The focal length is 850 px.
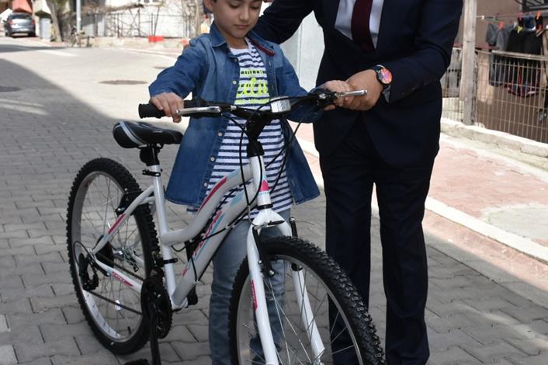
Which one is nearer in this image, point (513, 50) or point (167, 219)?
point (167, 219)

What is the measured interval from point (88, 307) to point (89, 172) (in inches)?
25.3

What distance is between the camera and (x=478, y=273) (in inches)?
206

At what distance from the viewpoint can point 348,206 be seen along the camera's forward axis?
130 inches

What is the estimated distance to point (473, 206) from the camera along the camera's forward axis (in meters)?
6.77

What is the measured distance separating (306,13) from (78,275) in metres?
1.72

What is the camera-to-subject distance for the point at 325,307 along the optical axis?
104 inches

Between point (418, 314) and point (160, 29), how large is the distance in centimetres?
3908

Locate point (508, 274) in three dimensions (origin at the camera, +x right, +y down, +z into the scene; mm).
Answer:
(1438, 564, 5210)

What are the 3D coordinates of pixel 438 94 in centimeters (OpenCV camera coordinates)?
(62, -33, 315)

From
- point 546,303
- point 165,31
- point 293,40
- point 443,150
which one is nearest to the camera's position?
point 546,303

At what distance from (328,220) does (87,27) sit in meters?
40.7

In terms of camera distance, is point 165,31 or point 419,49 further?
point 165,31

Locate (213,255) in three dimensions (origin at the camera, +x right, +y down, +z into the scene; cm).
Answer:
(-22, 27, 316)

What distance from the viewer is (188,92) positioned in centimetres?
318

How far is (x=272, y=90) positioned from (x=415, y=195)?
70 centimetres

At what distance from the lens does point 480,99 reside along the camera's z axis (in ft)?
33.2

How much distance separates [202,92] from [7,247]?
113 inches

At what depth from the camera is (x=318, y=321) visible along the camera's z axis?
2.71 metres

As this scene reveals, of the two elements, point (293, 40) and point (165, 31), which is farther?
point (165, 31)

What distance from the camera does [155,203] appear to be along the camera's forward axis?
3470 millimetres

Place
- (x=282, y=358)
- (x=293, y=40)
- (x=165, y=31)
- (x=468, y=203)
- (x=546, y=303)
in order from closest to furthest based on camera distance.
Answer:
(x=282, y=358) → (x=546, y=303) → (x=468, y=203) → (x=293, y=40) → (x=165, y=31)

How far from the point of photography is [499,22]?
1057 cm
